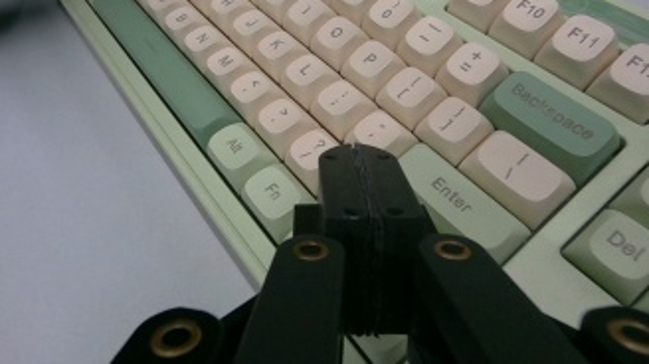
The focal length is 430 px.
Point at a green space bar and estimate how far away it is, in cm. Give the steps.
Pixel: (200, 109)
Opposite edges: (146, 76), (177, 48)
Size in the image = √((177 − 146)² + (76 − 48)²) = 42 px
Actual size ≈ 1.7 cm
Depth = focal length × actual size / size in the image = 430 × 1.7 / 42 = 17.4 cm
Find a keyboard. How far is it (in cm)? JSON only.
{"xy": [293, 34], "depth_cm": 17.4}
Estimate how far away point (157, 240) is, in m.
0.165
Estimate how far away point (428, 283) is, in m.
0.065
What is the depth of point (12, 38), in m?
0.255
